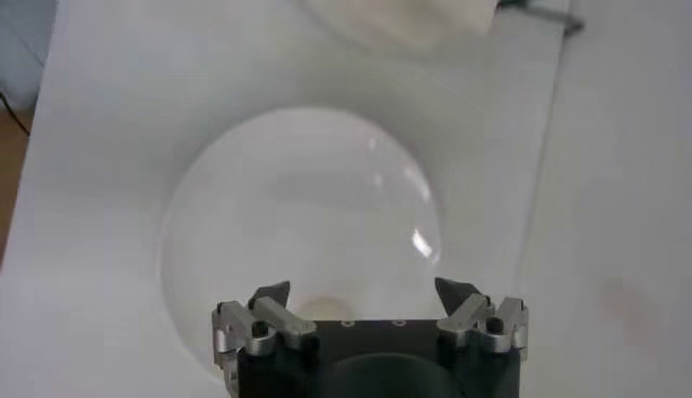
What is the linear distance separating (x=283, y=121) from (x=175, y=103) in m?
0.107

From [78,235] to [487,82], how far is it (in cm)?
50.2

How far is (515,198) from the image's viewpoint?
20.05 inches

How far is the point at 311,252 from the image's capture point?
1.324ft

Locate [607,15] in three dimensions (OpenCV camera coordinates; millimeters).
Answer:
(348, -255, 475)

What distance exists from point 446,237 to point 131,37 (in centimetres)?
41.4

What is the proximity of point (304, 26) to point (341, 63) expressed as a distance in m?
0.055

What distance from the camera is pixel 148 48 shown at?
0.339 metres

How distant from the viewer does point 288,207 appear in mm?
391

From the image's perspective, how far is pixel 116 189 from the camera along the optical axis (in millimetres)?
336

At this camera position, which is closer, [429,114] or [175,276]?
[175,276]

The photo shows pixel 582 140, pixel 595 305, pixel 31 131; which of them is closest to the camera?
pixel 31 131

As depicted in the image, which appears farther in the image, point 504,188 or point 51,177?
point 504,188

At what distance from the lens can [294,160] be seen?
1.270 feet

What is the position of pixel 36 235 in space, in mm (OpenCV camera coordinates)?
(-280, 26, 316)

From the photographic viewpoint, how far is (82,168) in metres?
0.325

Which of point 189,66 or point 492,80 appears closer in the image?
point 189,66

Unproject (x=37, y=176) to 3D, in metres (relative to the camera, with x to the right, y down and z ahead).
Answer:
(-0.277, -0.026, 0.314)

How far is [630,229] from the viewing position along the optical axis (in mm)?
398

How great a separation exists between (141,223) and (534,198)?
50.8cm

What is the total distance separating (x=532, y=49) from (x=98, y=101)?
0.539 metres

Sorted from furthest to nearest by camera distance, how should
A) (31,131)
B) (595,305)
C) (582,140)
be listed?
(582,140)
(595,305)
(31,131)

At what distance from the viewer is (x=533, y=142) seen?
1.688 ft
